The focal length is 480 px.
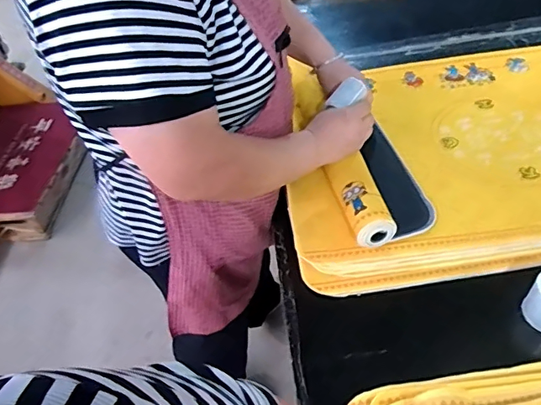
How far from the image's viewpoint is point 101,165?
28.53 inches

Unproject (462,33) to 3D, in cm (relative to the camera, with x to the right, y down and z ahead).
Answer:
(47.9, -42.3, 121.2)

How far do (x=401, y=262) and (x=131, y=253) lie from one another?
0.46m

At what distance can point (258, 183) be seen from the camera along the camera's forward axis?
25.95 inches

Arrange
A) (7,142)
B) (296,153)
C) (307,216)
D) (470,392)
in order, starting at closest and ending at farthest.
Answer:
(470,392)
(296,153)
(307,216)
(7,142)

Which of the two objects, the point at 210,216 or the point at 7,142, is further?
the point at 7,142

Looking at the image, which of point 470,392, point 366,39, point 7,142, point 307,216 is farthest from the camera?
point 7,142

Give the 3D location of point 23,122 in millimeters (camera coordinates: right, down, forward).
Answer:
(-1281, -413, 2462)

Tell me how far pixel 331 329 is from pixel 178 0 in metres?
0.47

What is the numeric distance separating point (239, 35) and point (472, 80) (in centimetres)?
61.5

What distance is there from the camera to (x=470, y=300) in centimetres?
68.1

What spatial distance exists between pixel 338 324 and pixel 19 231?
184.2cm

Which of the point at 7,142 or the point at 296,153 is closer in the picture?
the point at 296,153

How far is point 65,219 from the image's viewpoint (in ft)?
6.92

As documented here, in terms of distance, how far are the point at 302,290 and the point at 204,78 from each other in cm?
34.0

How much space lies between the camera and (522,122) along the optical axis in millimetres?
906

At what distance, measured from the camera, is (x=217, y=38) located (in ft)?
1.87

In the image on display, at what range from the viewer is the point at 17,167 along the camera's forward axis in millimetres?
2243

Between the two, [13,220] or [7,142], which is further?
[7,142]

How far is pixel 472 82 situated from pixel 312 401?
0.73 m

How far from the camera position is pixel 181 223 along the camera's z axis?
0.76 m

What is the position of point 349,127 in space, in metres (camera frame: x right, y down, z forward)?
(0.121, -0.115, 0.741)

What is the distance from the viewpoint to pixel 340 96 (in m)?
0.79
